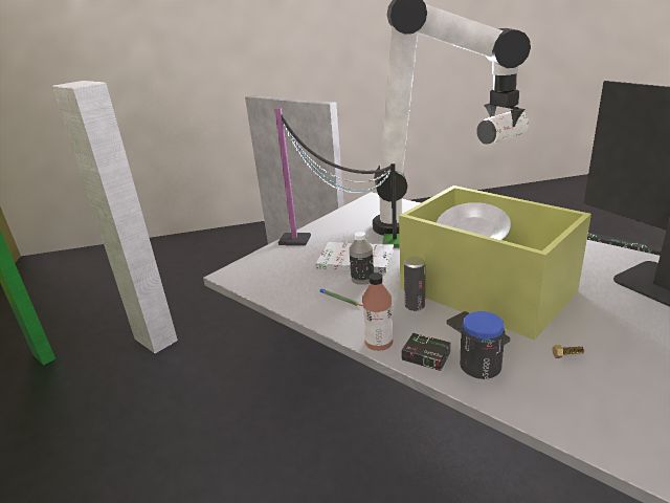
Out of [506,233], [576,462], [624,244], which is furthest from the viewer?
[624,244]

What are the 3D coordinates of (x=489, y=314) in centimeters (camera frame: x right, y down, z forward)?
(32.1, 13.2, 102.3)

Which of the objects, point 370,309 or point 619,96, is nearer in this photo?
point 370,309

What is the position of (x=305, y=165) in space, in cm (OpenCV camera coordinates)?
(-15.3, -44.3, 252.0)

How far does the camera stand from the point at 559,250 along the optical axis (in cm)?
108.2

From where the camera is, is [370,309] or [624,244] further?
[624,244]

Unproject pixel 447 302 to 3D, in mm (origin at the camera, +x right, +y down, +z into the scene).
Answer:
(290, 131, 1265)

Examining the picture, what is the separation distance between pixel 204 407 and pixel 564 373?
175.9 cm

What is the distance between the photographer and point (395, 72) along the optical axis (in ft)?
4.773

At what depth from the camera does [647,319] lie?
1.159 meters

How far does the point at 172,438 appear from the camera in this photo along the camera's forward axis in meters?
2.159

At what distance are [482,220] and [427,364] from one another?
43.7 centimetres

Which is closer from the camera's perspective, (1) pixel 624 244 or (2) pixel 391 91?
(2) pixel 391 91

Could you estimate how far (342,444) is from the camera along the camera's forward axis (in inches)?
80.93

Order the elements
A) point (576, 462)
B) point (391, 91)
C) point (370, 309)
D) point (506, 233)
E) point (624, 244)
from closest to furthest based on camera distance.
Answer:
point (576, 462) → point (370, 309) → point (506, 233) → point (391, 91) → point (624, 244)

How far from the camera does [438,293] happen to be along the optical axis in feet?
4.187

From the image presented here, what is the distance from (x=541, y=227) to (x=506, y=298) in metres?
0.260

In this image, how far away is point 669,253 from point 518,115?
0.567 m

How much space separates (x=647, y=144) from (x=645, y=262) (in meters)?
0.348

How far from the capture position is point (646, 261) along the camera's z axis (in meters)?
1.371

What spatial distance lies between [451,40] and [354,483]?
159.2cm

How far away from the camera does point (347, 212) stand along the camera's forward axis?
74.13 inches

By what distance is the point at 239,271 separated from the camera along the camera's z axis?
1525 mm
